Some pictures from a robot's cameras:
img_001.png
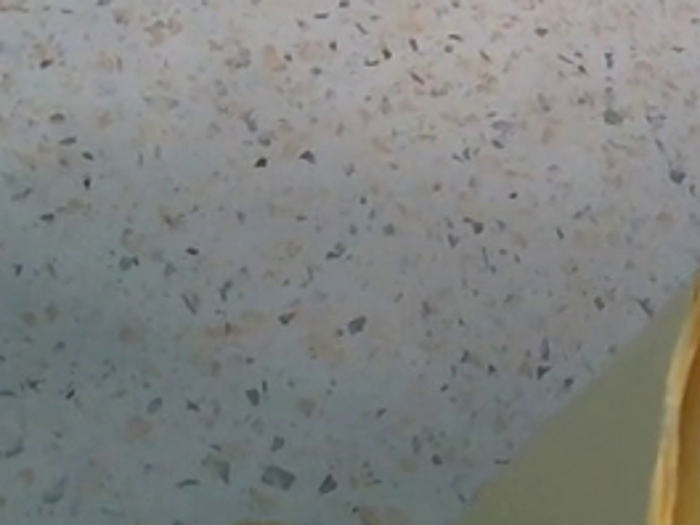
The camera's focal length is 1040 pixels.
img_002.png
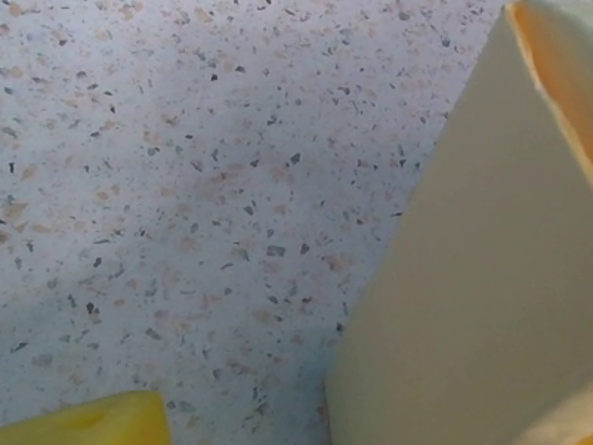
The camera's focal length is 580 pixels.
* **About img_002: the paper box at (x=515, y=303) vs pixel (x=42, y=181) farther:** pixel (x=42, y=181)
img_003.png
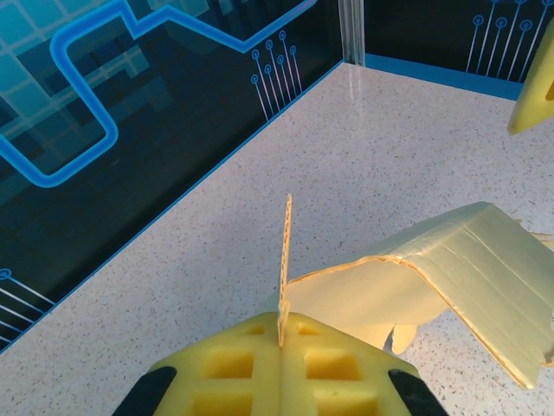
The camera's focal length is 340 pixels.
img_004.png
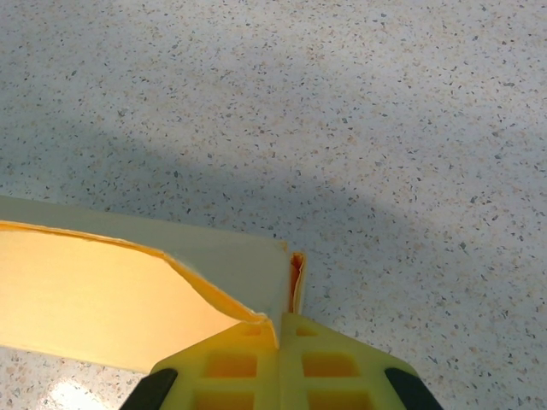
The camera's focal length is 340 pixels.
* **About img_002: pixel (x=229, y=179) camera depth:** 15.2 cm
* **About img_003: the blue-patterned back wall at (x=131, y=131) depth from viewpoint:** 50.4 cm
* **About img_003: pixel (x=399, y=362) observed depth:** 6.4 cm
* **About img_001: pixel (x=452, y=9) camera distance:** 20.4 cm
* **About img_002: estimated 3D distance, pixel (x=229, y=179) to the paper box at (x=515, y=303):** 10.2 cm
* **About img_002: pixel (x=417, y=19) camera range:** 19.7 cm
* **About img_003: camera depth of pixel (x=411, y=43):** 69.6 cm
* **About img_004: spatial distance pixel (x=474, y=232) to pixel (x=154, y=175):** 21.2 cm
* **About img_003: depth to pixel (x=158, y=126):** 53.3 cm
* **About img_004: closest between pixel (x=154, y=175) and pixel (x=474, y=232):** pixel (x=474, y=232)
